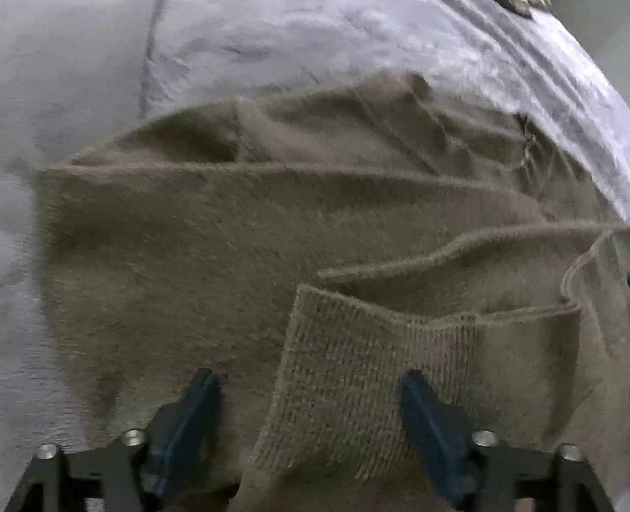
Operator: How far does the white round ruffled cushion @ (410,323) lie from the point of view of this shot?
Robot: I don't see a white round ruffled cushion.
